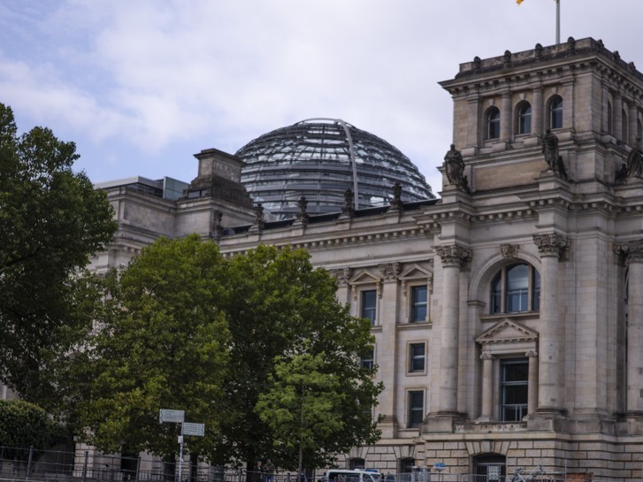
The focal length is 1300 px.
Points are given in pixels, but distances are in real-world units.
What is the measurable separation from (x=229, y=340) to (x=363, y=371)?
752 centimetres

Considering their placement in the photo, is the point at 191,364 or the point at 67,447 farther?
the point at 67,447

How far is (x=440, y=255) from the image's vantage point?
3006 inches

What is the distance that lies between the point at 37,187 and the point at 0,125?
3.28 m

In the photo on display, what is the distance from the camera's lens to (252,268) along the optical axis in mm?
64945

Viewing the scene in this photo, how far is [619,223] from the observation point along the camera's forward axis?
74.3 m

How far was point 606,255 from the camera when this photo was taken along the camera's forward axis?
7318cm

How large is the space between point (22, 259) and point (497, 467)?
28.4 meters

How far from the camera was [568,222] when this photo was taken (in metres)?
73.6

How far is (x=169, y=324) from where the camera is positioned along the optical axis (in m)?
58.2

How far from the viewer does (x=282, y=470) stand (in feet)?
233

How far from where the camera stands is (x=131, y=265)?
6303 centimetres

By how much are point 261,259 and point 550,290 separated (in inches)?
659

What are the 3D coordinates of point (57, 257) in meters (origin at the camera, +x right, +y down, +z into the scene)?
(-11.71, 0.76, 58.48)

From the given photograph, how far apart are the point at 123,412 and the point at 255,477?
23.1 ft

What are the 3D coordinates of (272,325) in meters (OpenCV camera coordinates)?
(-2.39, 4.18, 64.01)

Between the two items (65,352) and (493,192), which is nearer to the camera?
(65,352)

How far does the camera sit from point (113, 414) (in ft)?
186

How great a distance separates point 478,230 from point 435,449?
13.2 meters

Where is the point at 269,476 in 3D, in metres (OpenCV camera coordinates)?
(-2.25, 10.16, 56.05)
